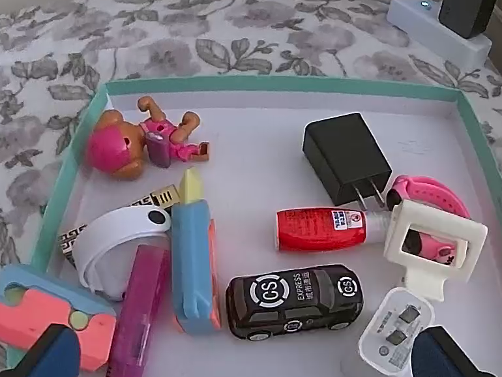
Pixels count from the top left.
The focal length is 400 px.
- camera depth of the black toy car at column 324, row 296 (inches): 7.7
